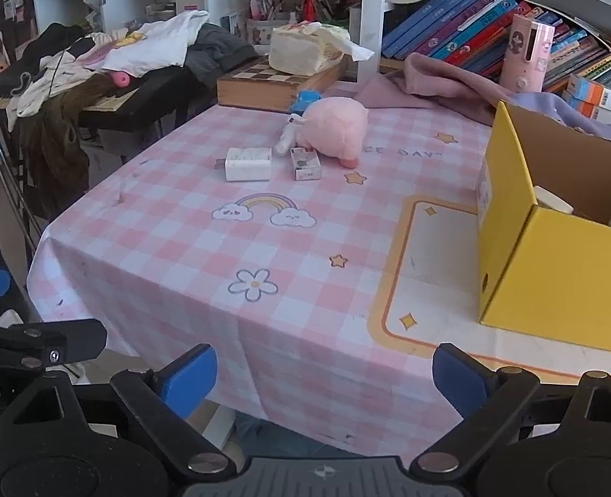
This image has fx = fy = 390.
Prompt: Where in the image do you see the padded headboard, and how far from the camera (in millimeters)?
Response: not found

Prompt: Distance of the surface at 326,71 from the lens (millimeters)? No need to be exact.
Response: 660 millimetres

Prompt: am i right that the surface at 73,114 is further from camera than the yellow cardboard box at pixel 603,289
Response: yep

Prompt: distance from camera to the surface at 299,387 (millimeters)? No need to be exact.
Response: 330 millimetres

